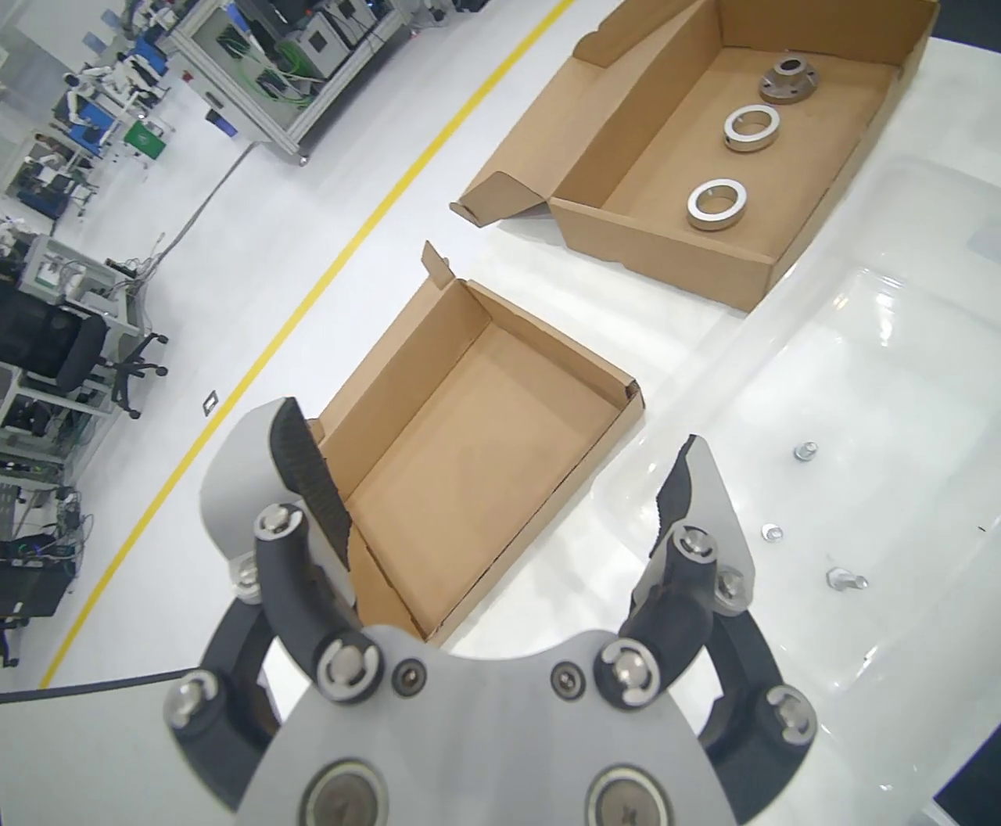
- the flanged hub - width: 5.0 cm.
